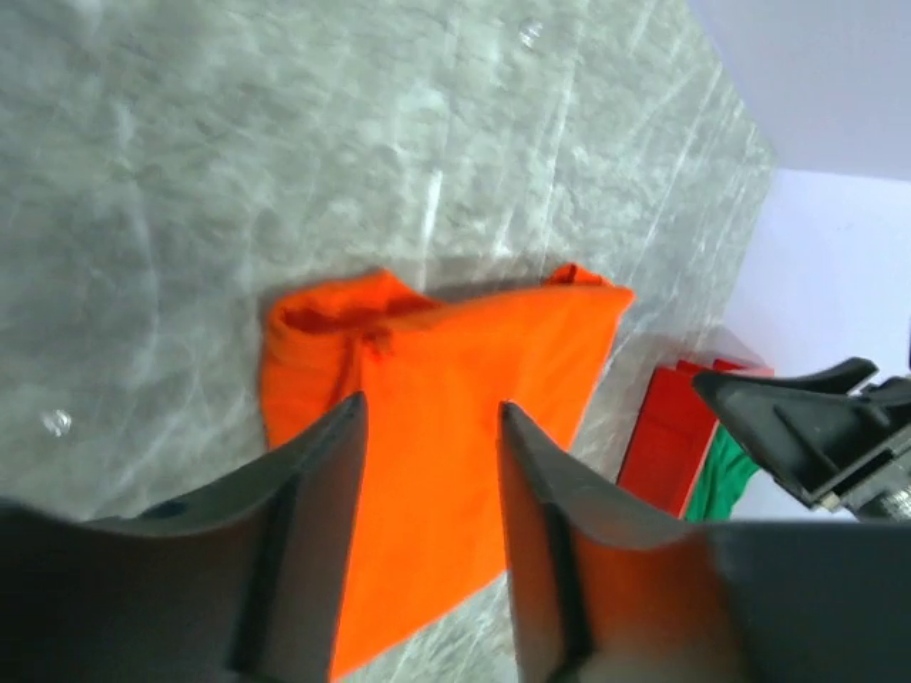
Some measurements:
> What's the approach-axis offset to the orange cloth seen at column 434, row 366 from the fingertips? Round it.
6 centimeters
